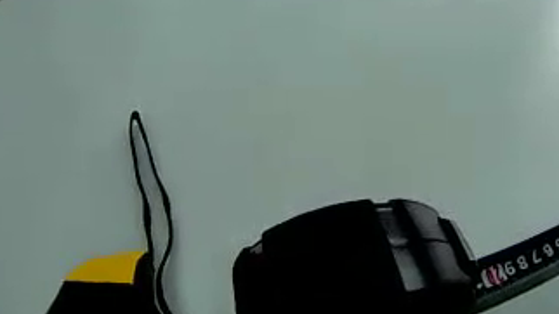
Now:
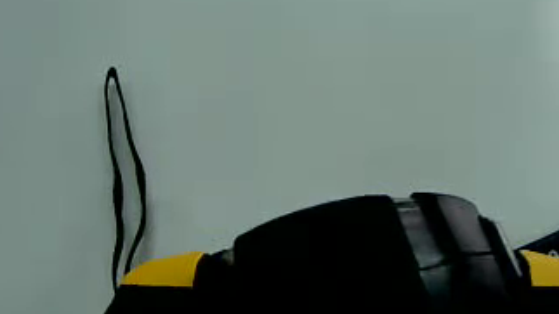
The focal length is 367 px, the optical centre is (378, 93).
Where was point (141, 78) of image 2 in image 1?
[162, 120]
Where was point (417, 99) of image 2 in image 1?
[408, 133]
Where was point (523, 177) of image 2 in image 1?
[504, 196]
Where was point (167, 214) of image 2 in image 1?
[192, 234]
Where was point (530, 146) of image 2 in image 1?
[510, 169]
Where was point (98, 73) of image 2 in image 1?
[119, 115]
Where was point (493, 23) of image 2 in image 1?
[475, 63]
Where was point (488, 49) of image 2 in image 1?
[471, 86]
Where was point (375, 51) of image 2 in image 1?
[369, 93]
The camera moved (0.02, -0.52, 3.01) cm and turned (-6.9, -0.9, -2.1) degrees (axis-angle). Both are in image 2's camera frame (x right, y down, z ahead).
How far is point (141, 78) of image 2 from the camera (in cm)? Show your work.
Same point in image 1: (162, 120)
Lens distortion: too large to triangulate
Estimated depth: about 18.9 cm
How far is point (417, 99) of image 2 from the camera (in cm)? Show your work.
Same point in image 1: (408, 133)
Lens distortion: small
With the camera's turn undone = (408, 133) rotated by (6.9, 0.9, 2.1) degrees = (413, 90)
Parallax in y = 90 - 99 = -9 px, too small to triangulate
Estimated depth: about 21.3 cm
